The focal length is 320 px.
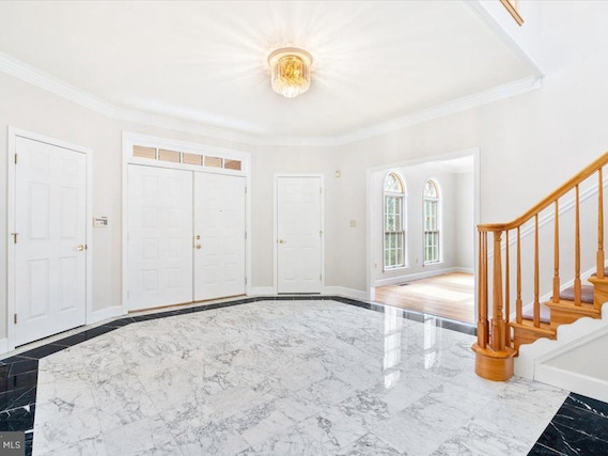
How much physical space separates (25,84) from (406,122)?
14.2ft

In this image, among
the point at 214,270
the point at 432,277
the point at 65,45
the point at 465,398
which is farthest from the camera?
the point at 432,277

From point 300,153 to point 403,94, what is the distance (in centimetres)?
207

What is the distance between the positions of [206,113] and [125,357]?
305 cm

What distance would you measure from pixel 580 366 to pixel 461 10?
2601mm

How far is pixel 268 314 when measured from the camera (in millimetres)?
4146

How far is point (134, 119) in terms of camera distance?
410cm

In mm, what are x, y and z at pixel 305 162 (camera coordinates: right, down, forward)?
(12, -1100, 5352)

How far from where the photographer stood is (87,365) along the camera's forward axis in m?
2.55

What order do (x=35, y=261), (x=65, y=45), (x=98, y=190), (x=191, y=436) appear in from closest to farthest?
(x=191, y=436) → (x=65, y=45) → (x=35, y=261) → (x=98, y=190)

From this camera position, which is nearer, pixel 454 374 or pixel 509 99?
pixel 454 374

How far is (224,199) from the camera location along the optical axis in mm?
4927

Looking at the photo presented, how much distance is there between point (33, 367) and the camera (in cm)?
250

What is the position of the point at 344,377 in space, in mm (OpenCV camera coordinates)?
(305, 1135, 2415)

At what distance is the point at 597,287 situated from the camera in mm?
2148

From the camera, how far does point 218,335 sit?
3.32m

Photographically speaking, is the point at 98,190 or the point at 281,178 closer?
the point at 98,190

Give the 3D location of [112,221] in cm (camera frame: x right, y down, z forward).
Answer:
(-242, -8, 391)

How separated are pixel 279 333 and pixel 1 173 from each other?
3.03 meters

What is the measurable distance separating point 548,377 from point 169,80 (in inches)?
165

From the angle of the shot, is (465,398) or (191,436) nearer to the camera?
(191,436)

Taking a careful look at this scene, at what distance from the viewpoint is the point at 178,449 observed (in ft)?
5.31

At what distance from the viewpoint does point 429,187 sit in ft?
25.9
